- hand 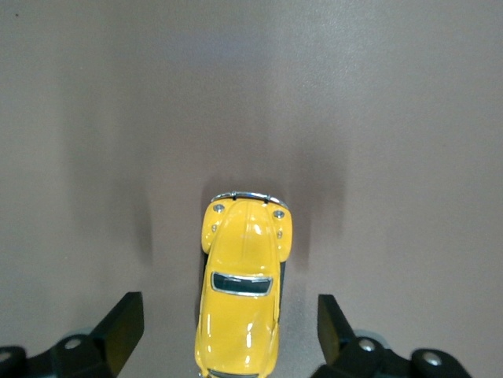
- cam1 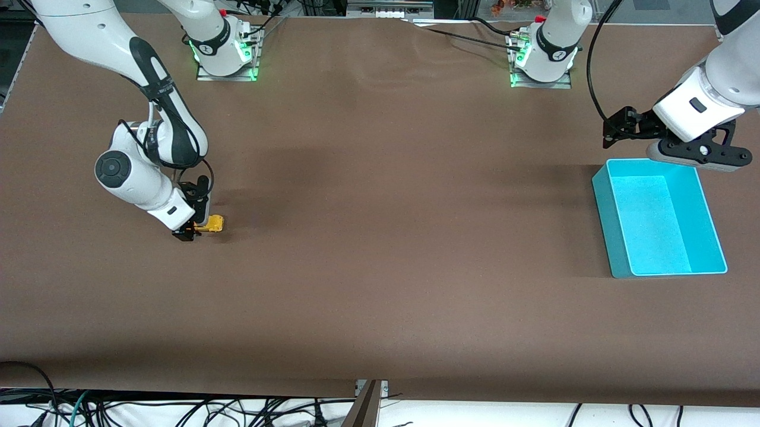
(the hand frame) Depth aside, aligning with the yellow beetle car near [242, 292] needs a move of 0.005 metres right and 0.013 metres up.
